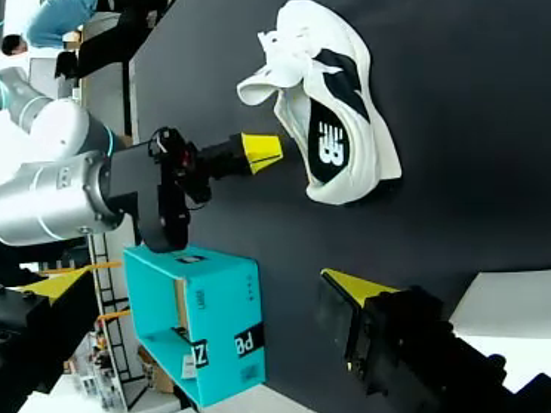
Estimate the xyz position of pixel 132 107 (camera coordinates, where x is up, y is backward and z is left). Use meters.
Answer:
(1.102, -3.122, 1.591)

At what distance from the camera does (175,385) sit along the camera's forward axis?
118.86 inches

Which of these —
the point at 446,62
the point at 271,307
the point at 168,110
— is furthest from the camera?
the point at 168,110

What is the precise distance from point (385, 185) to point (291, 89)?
0.169m

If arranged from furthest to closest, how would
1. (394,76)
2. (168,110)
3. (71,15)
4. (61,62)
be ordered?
(71,15), (61,62), (168,110), (394,76)

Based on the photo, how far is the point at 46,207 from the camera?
0.923 feet

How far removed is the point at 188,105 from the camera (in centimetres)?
71.7

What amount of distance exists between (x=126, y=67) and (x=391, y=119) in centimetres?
359.8

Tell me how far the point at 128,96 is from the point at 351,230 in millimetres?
3466

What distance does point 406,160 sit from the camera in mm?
355

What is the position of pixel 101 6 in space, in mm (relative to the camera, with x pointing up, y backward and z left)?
(1525, -1760, 1286)

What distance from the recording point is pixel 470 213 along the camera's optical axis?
0.996 ft

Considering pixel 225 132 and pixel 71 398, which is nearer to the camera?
pixel 225 132

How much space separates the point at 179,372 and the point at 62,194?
54.7 centimetres

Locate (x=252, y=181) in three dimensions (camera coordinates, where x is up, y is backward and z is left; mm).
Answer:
(46, -578, 42)

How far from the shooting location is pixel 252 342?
1.927 feet

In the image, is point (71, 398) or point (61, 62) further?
point (71, 398)

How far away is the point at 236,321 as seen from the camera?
56.1 centimetres

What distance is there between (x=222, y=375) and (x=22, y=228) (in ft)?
1.446

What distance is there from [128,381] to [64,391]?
81.9 cm

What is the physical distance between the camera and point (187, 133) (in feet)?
2.427

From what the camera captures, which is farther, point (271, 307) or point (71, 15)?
point (71, 15)

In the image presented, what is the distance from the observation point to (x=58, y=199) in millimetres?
279
